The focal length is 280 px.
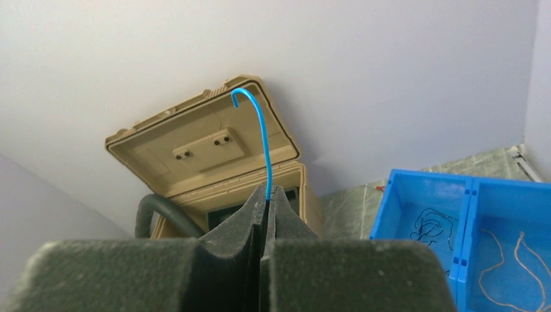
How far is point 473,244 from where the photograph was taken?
1.574 ft

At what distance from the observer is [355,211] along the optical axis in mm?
721

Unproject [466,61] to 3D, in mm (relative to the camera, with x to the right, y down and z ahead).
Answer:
(350, -176, 527)

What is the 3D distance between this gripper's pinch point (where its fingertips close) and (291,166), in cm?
53.1

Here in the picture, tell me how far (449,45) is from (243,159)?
505 millimetres

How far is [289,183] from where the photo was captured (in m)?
0.705

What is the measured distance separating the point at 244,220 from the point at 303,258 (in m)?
0.064

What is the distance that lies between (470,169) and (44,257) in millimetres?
784

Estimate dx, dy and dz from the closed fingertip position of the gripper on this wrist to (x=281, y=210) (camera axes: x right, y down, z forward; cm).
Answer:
(0.6, 0.2, -4.6)

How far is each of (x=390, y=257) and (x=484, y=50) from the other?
2.077ft

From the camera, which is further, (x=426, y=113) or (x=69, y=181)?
(x=69, y=181)

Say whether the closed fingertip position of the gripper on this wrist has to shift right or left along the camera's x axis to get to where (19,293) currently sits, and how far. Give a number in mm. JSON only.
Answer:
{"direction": "left", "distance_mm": 22}

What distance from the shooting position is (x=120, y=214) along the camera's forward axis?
93.5 centimetres

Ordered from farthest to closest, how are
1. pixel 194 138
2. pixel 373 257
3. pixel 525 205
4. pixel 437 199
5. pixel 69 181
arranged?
pixel 69 181, pixel 194 138, pixel 437 199, pixel 525 205, pixel 373 257

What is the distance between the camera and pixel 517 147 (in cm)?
64.9

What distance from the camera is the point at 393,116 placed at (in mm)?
624

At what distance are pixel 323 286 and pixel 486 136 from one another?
0.772 meters

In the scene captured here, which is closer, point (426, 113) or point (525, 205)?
point (525, 205)

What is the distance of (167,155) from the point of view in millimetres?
743

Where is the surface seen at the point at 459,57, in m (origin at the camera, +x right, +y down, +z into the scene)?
(0.336, -0.182, 0.524)

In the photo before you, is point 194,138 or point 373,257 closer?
point 373,257

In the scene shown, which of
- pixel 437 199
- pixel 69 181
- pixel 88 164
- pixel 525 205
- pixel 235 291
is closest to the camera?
pixel 235 291

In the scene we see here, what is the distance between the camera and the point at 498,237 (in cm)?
53.3

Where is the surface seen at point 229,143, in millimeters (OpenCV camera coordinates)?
(-124, -27, 682)

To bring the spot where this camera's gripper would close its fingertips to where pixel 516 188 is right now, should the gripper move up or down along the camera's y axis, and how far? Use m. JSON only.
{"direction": "down", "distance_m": 0.040}

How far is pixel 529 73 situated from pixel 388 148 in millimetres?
298

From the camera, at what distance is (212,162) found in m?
0.738
